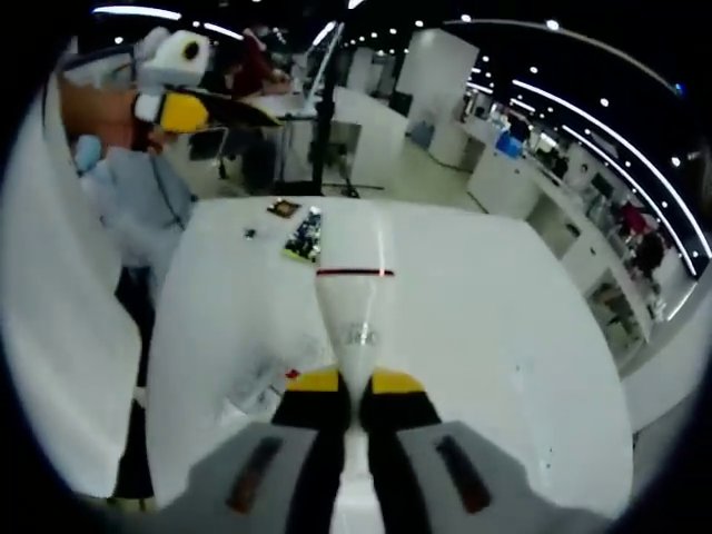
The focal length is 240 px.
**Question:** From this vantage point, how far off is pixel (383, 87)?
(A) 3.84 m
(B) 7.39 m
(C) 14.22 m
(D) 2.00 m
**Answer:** (A) 3.84 m

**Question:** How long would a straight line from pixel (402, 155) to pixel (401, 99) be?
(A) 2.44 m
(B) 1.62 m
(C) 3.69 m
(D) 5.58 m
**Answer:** (B) 1.62 m

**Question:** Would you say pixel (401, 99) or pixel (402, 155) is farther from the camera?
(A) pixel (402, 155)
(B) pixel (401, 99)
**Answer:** (B) pixel (401, 99)

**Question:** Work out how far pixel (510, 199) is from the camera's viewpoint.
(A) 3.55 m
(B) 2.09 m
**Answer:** (B) 2.09 m

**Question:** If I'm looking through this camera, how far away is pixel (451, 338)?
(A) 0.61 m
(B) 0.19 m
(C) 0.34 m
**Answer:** (C) 0.34 m

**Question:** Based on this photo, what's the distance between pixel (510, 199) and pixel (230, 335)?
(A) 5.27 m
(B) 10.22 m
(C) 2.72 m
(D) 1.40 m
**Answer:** (C) 2.72 m

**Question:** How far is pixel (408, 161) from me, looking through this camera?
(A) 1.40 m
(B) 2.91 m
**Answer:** (B) 2.91 m

